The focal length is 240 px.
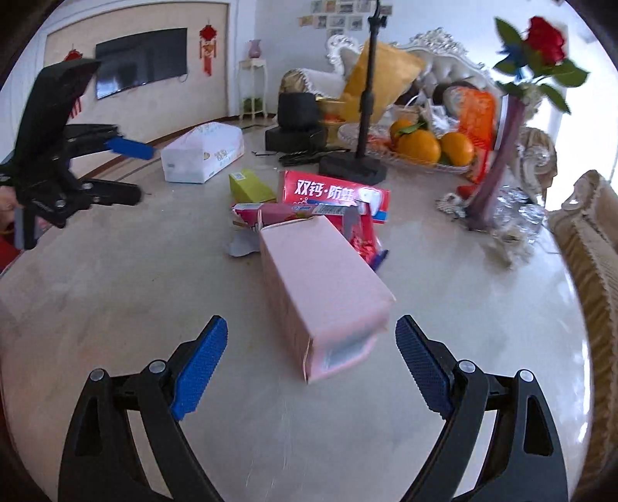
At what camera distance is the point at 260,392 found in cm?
12.1

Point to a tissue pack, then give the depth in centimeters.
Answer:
(203, 153), 29.7 centimeters

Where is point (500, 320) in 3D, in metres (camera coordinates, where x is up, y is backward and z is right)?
(-0.061, -0.162, 0.173)

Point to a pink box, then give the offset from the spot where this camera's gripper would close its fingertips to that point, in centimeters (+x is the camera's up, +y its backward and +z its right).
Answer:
[320, 285], offset (2.2, 2.2, 0.2)

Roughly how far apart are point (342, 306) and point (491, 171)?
0.968ft

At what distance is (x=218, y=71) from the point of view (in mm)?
2360

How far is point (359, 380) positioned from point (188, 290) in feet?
0.477

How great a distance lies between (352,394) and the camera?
123 millimetres

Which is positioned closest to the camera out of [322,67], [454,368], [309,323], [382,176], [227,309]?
[454,368]

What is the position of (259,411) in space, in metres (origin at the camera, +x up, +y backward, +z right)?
(-0.091, -0.112, -0.031)

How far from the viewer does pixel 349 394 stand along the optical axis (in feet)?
0.404

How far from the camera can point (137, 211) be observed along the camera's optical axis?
260 millimetres

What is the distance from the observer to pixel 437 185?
14.52 inches

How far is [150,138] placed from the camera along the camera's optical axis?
83.84 inches

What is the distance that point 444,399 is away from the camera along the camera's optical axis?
58mm

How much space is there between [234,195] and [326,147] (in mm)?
237

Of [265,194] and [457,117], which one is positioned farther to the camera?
[457,117]

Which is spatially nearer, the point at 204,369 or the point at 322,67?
the point at 204,369

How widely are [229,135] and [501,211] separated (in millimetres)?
445

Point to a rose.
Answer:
[546,40]
